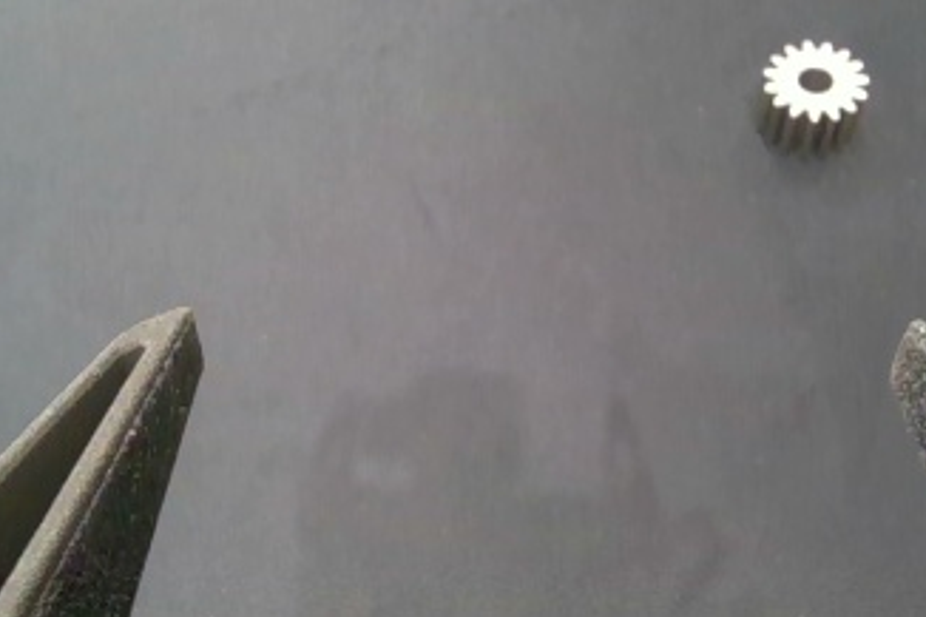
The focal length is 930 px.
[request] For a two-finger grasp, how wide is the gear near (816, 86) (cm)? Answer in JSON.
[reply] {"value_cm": 4.0}
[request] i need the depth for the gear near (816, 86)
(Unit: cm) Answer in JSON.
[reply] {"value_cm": 39.3}
